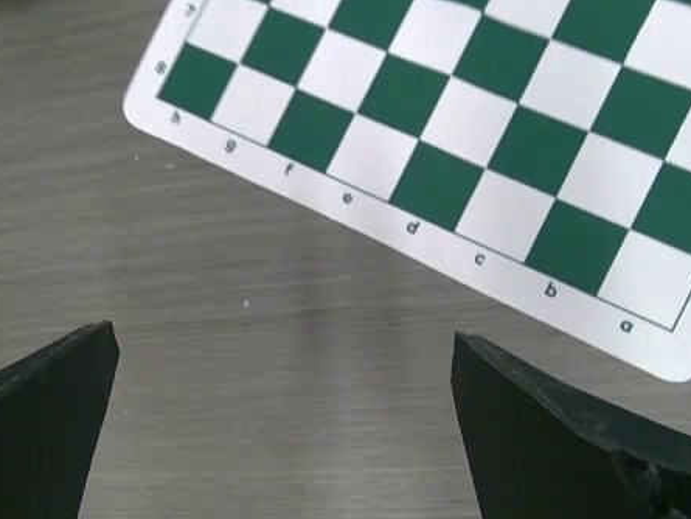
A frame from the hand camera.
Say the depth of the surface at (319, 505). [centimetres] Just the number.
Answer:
30.7
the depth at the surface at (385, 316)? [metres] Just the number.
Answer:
0.313
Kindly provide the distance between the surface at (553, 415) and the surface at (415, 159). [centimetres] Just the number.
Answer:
23.9
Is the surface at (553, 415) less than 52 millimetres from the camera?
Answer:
no
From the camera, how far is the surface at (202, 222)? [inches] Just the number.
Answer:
13.1
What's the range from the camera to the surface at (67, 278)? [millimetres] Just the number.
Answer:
339
